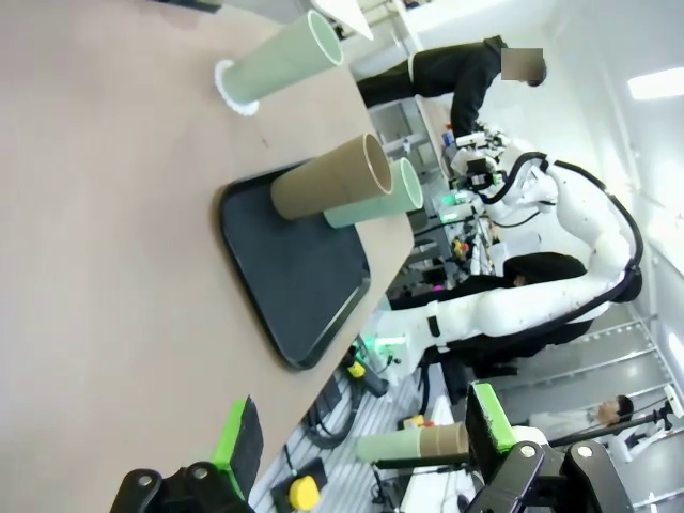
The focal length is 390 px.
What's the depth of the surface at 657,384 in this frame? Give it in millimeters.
approx. 2748 mm
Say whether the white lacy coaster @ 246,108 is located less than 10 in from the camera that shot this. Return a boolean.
false
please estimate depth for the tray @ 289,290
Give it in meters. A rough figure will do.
approx. 0.53 m
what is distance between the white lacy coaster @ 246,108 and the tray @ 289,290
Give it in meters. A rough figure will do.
approx. 0.28 m
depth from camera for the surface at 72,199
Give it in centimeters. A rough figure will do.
approx. 28 cm
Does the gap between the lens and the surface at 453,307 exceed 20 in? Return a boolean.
true
